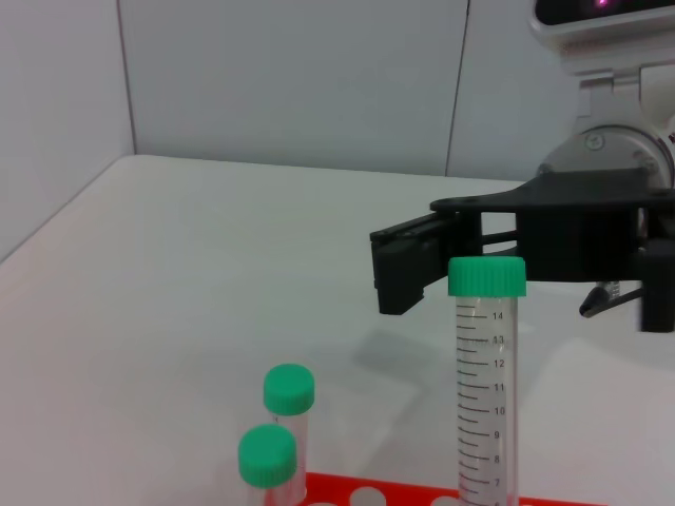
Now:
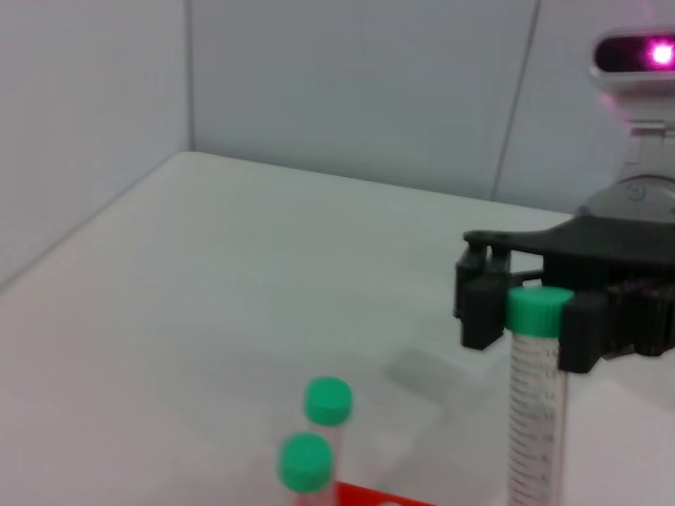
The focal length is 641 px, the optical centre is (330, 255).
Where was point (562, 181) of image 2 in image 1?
[515, 151]
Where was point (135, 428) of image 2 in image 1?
[93, 443]
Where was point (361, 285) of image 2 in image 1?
[322, 272]
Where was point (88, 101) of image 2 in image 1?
[15, 108]
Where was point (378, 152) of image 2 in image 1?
[328, 138]
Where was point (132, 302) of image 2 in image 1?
[82, 313]
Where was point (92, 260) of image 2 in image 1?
[36, 274]
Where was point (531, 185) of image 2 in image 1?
[484, 157]
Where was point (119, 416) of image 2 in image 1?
[76, 433]
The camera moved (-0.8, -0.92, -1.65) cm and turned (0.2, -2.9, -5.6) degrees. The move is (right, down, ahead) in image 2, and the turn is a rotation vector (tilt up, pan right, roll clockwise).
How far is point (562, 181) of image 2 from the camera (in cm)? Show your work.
In image 1: (515, 151)
Lens distortion: small
With the camera's turn undone = (515, 151) rotated by (-0.2, 2.9, 5.6) degrees = (560, 172)
Shift in y = 172 - 181 = -9 px, too small to triangulate
Depth ~ 76.1 cm
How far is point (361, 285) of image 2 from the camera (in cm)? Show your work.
In image 1: (322, 272)
Lens distortion: small
With the camera's turn undone = (322, 272) rotated by (-0.2, 2.9, 5.6) degrees = (353, 275)
Shift in y = 275 - 285 = -10 px
Pixels from centre = 275 - 255 = 20 px
Depth = (focal length * move down - pixels from centre * move ahead) / shift = (641 * (-0.92) - 20 * (-1.65)) / (-10) = (-589.72 - (-33)) / (-10) = -556.72 / (-10) = 55.7 cm
